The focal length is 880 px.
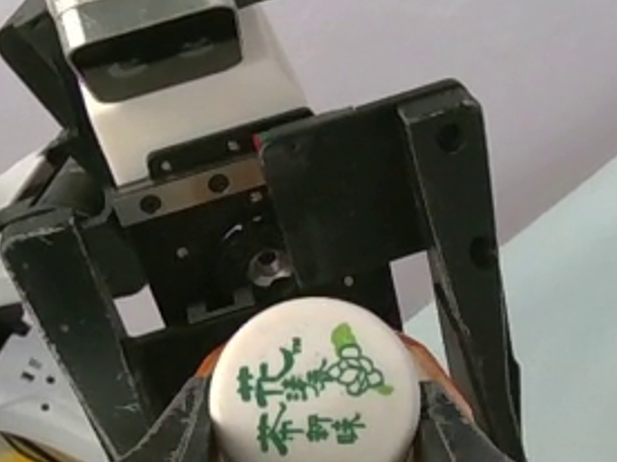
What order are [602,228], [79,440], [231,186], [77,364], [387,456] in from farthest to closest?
[602,228]
[79,440]
[231,186]
[77,364]
[387,456]

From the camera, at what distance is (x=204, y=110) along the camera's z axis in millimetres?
251

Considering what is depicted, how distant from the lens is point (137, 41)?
0.750ft

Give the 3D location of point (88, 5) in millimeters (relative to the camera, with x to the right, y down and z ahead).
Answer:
(-55, -56, 224)

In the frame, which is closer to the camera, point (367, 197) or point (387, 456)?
point (387, 456)

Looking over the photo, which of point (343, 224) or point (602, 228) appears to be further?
point (602, 228)

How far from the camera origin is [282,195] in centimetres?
24.7

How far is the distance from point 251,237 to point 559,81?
65.6 cm

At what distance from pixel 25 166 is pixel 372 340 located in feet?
1.121

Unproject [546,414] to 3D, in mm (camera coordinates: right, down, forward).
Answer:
(187, 144, 672)

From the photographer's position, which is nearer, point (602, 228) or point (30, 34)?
point (30, 34)

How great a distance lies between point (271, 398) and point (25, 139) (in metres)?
0.709

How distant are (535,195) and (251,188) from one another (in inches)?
27.12

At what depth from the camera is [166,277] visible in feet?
0.882

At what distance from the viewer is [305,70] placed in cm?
80.7

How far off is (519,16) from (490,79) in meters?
0.062

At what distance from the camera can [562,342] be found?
2.339 ft

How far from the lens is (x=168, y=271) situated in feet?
0.880

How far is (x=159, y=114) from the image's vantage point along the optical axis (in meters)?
0.250

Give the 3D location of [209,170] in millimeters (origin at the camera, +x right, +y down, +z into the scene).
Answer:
(-29, -17, 255)

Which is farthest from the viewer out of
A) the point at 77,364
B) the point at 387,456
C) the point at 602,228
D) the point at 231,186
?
the point at 602,228

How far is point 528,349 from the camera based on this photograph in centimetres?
73.3

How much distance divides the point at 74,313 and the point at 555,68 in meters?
0.700
